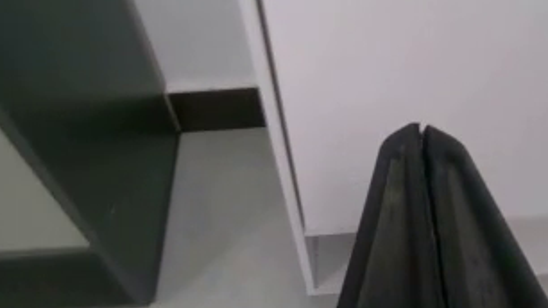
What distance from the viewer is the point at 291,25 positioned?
1.162ft

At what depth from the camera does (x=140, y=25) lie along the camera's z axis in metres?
0.691

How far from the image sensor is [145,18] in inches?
26.77

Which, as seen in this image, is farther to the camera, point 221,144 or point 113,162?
point 221,144

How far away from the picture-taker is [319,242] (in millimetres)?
640

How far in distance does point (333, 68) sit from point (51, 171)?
0.777ft

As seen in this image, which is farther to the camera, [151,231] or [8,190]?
[151,231]

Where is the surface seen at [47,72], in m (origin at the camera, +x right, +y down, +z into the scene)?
(-0.169, -0.062, 0.483)

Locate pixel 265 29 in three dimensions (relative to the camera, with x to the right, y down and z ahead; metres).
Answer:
(-0.003, -0.075, 0.363)

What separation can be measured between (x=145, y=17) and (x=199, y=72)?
0.090m

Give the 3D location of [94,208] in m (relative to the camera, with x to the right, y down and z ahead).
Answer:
(-0.153, 0.048, 0.542)

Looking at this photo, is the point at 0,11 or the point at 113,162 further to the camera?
the point at 113,162

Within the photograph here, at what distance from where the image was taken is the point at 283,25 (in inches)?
13.96

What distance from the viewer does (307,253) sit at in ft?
1.815

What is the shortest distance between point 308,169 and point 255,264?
9.48 inches

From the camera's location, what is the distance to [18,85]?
444mm

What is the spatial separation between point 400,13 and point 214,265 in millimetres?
415

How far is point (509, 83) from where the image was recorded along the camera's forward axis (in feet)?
1.255

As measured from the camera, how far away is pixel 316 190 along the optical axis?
48.0 centimetres

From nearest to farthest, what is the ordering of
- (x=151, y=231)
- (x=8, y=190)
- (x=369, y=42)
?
(x=369, y=42), (x=8, y=190), (x=151, y=231)

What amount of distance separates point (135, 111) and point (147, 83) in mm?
57

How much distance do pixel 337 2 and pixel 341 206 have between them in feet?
0.677

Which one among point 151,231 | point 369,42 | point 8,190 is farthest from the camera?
point 151,231
